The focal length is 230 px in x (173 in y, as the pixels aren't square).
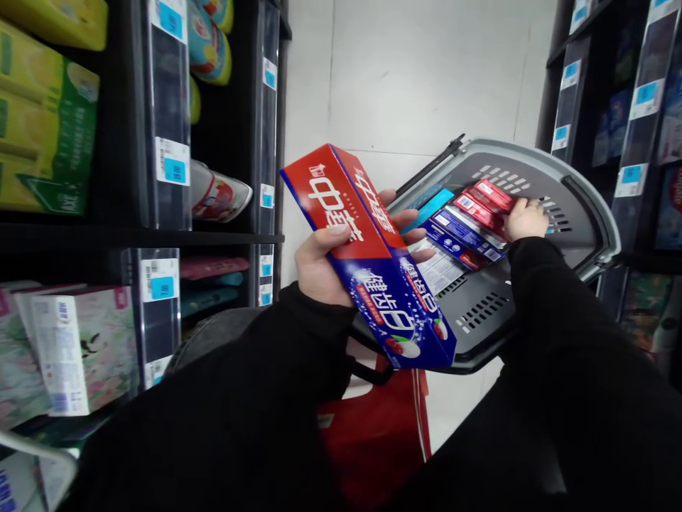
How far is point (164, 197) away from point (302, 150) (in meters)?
0.483

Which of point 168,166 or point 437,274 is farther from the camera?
point 437,274

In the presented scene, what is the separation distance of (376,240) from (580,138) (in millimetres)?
791

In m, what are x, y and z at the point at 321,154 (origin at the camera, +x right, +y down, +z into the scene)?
(-0.012, -0.091, 0.162)

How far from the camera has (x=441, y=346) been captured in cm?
15.3

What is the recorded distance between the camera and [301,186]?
0.584 feet

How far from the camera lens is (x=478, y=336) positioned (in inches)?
14.95

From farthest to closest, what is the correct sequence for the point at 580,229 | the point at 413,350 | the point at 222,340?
1. the point at 580,229
2. the point at 222,340
3. the point at 413,350

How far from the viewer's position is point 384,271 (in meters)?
0.160

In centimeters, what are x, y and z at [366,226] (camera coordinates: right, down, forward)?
(1.8, -2.7, 15.7)

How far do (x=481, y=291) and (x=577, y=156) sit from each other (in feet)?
1.840

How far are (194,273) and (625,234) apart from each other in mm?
873

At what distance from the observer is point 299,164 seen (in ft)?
0.569

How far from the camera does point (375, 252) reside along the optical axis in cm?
15.8

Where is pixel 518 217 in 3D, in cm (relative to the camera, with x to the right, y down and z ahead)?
(33.0, -9.6, 36.6)

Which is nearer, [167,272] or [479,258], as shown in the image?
[167,272]

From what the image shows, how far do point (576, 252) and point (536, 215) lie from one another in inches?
4.87

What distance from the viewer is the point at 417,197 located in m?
0.350

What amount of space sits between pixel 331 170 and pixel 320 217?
43mm

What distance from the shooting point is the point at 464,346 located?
38.3 centimetres

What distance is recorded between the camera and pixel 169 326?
1.407 ft

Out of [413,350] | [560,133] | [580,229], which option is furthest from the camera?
[560,133]

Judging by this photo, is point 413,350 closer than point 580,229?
Yes
